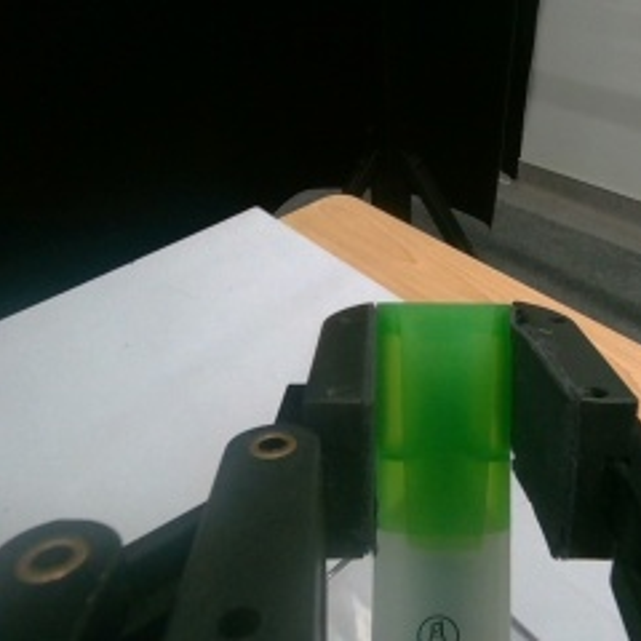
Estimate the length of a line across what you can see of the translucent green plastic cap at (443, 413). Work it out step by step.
Real size ≈ 3.5 cm
Edges: (443, 305), (443, 546)
Apparent size = 546 - 305 = 241 px
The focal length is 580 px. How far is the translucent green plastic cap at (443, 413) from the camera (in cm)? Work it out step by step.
Depth = focal length × real size / apparent size = 580 × 3.5 / 241 = 8.4 cm
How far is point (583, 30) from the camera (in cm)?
150.2
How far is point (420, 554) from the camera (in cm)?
8.2
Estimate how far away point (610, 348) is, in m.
0.404
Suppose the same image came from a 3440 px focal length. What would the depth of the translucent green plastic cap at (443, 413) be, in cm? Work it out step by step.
Depth = focal length × real size / apparent size = 3440 × 3.5 / 241 = 50.0 cm
